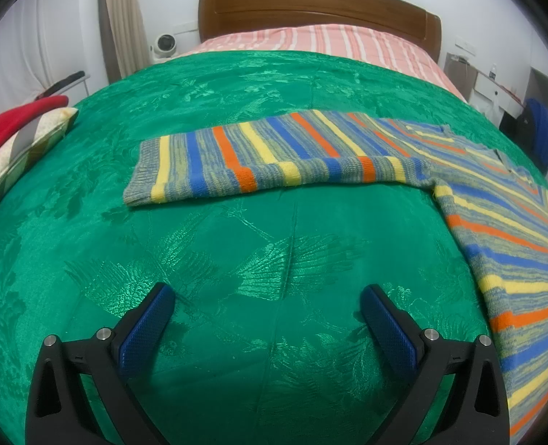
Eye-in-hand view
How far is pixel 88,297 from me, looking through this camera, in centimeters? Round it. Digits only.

9

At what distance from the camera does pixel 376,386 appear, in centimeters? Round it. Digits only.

7

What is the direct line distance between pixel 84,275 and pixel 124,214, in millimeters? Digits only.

50

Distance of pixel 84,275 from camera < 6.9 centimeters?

no

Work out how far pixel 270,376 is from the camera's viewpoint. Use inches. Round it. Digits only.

3

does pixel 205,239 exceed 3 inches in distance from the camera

yes

